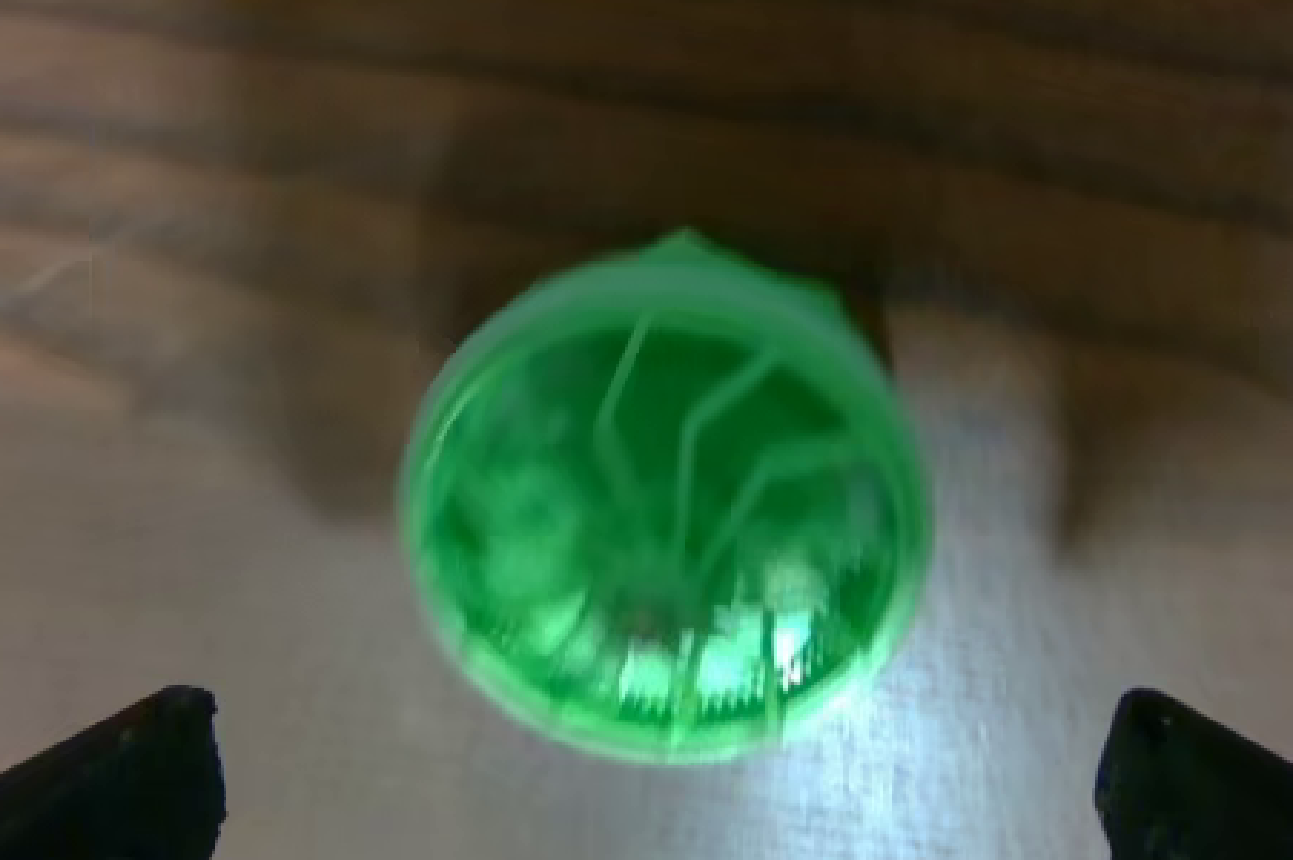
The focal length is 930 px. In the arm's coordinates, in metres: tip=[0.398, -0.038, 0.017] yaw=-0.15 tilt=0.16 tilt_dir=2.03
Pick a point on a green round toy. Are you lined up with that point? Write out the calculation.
Green round toy: pixel (669, 508)
Going straight down, the gripper lands at: (637, 734)
Gap right in the image: about 0.003 m
Gap up in the image: about 0.028 m
Image right, in the arm's axes = (cos(yaw), sin(yaw)) = (cos(-0.15), sin(-0.15)) = (0.989, -0.149)
Image up, in the arm's axes = (-sin(yaw), cos(yaw)) = (0.149, 0.989)
Move = gap right * image right + gap up * image up = 0.003 * (0.989, -0.149) + 0.028 * (0.149, 0.989) = (0.007, 0.027) m
Target = tip + move = (0.398, -0.038) + (0.007, 0.027) = (0.405, -0.011) m
Distance to move = sqrt(0.007^2 + 0.027^2) = 0.028 m
Lined up (within 0.02 m)? 0.028 >= 0.02, so no
